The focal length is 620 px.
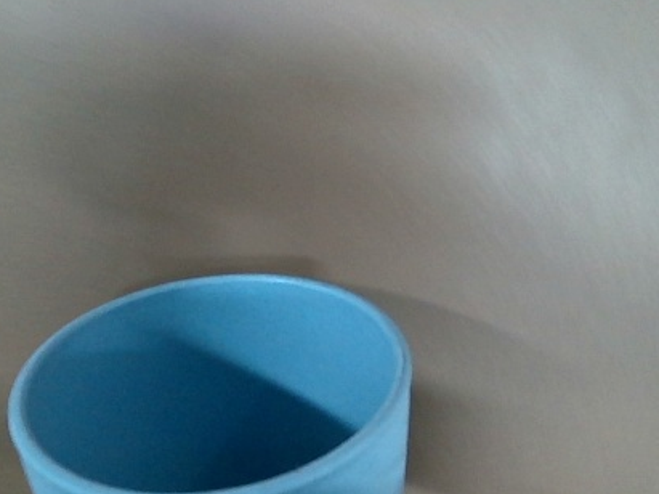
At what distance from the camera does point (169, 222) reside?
164 mm

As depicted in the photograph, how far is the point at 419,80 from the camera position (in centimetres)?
15.4

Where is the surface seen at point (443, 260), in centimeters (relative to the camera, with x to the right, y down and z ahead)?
(2.9, 0.4, 16.2)

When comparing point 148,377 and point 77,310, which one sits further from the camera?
point 77,310

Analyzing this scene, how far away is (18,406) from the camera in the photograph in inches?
4.33

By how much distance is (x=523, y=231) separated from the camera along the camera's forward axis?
15.9 centimetres

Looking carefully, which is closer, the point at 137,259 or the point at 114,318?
the point at 114,318

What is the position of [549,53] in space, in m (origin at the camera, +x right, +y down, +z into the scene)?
(0.051, -0.045, 0.152)

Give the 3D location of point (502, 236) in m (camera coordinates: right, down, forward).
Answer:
(0.043, -0.002, 0.160)

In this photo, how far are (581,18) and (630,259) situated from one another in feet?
0.192

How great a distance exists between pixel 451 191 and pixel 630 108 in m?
0.045

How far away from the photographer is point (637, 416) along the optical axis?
6.55 inches

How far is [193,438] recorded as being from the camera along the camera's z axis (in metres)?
0.155

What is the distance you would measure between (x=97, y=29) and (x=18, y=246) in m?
0.062

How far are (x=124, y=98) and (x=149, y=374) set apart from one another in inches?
2.78

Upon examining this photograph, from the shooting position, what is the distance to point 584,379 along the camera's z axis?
0.542 feet

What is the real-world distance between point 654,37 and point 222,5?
0.329 feet

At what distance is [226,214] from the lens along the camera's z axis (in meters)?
0.162

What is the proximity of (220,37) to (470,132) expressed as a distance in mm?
65

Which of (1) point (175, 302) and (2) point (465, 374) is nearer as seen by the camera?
(1) point (175, 302)

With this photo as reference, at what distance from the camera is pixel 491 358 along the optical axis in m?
0.166
